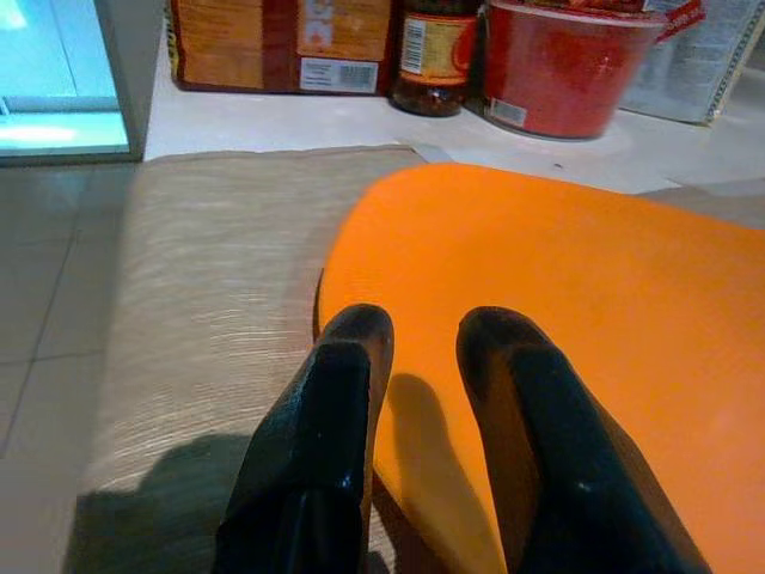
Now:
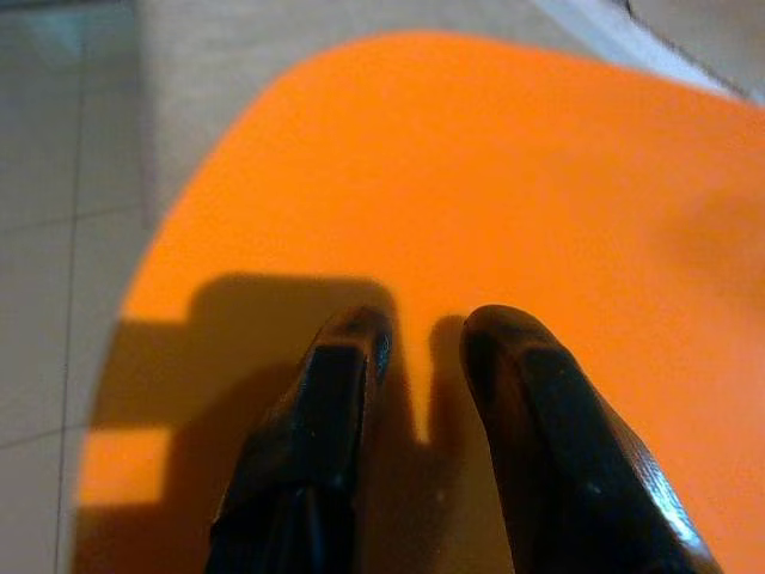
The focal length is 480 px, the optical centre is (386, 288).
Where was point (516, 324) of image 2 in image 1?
on the gripper
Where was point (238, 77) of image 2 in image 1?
[211, 261]
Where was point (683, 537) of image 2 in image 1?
on the gripper
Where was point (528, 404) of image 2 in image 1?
on the gripper
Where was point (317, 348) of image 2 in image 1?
on the gripper
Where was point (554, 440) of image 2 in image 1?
on the gripper
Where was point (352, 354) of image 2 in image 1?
on the gripper
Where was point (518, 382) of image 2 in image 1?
on the gripper
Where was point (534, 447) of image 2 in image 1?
on the gripper
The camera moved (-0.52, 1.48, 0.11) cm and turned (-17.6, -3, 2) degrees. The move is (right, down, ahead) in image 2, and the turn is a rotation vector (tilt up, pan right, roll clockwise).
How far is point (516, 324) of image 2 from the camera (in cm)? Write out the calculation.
In image 1: it moves with the camera, so can't triangulate
Depth by eye ≈ 8.7 cm
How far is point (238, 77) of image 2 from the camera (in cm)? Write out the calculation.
In image 1: (211, 261)
Lens distortion: small
With the camera's turn undone = (211, 261) rotated by (17.6, 3, -2) degrees = (225, 114)
Disparity in y = 114 - 77 = 37 px
Pixels from centre = 114 - 288 = -174 px
Depth = (focal length × move down - pixels from centre × move ahead) / disparity = (480 × 1.48 - (-174) × 0.11) / 37 = (710.4 - (-19.14)) / 37 = 729.54 / 37 = 19.7 cm
